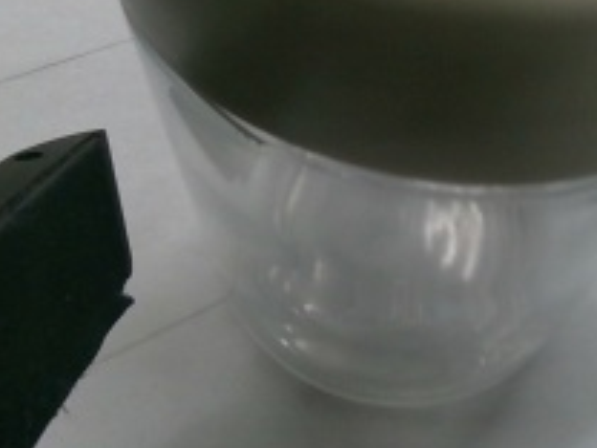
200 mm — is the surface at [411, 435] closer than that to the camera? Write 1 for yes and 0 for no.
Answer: 1
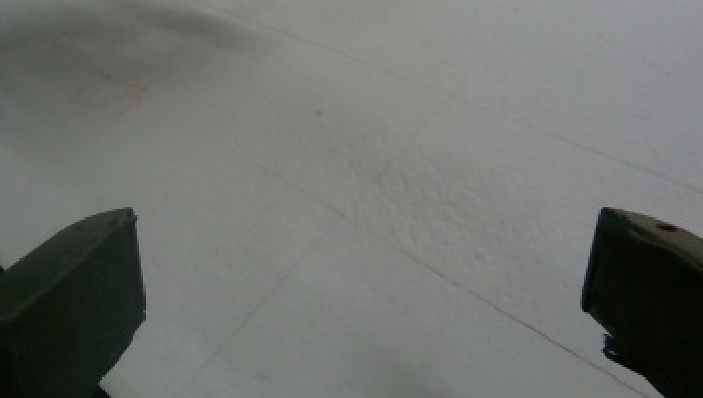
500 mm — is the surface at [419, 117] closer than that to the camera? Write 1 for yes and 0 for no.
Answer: 1
